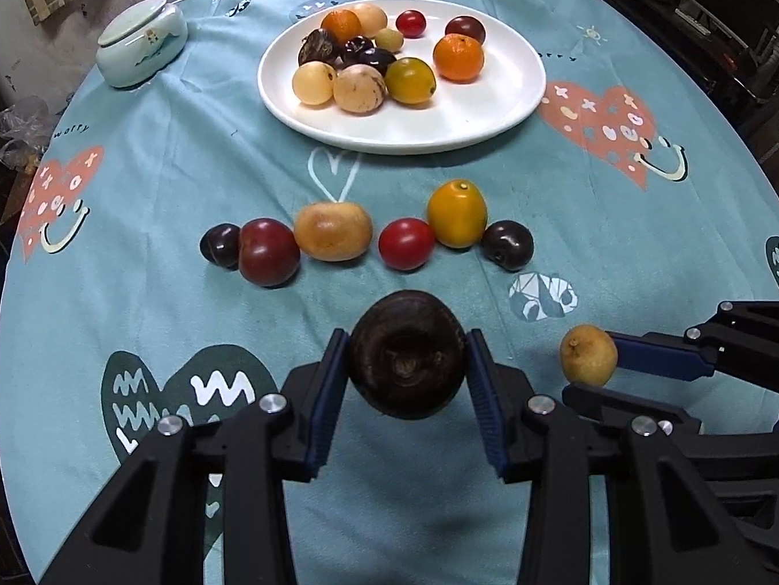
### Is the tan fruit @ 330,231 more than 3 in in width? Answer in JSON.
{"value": false}

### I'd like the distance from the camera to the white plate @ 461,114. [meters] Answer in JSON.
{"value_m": 0.270}

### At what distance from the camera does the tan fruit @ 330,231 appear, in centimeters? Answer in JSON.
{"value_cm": 18.8}

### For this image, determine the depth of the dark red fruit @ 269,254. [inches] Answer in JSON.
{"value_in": 7.3}

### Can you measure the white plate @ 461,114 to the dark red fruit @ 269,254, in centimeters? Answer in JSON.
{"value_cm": 18.5}

